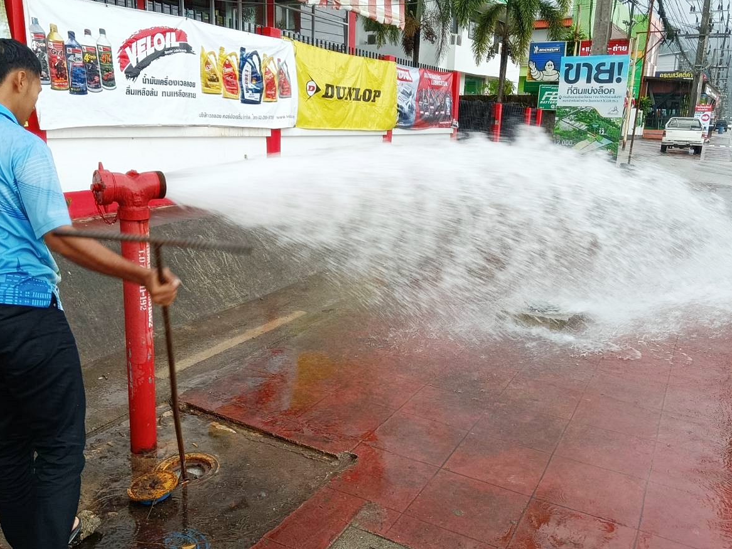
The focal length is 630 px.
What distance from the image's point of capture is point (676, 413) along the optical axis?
13.6 ft

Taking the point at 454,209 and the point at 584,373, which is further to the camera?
the point at 454,209

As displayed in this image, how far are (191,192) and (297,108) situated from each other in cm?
675

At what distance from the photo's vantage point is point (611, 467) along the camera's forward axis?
137 inches

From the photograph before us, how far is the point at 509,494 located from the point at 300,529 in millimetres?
1072

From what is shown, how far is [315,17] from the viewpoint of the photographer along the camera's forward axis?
1278 centimetres

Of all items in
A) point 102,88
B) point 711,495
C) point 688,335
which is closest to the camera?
point 711,495

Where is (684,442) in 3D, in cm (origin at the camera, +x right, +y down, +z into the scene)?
(188, 99, 379)

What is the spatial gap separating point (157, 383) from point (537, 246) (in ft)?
21.8

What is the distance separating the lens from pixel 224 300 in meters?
6.24

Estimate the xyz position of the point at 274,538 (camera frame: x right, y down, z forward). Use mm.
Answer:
(-403, 1163, 2770)

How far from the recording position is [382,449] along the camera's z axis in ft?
11.7

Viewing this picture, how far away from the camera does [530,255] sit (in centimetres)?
906

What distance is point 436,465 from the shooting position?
11.3 feet

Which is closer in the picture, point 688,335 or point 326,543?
point 326,543

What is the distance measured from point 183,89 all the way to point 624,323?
18.9 ft

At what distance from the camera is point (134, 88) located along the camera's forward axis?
282 inches

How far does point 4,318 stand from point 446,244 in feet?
26.3

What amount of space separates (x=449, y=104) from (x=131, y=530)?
45.8ft

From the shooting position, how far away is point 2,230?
1992 mm

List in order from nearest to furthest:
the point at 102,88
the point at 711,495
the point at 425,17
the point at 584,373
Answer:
the point at 711,495
the point at 584,373
the point at 102,88
the point at 425,17

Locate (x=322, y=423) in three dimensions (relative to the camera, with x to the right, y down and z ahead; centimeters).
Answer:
(-27, 91, 385)
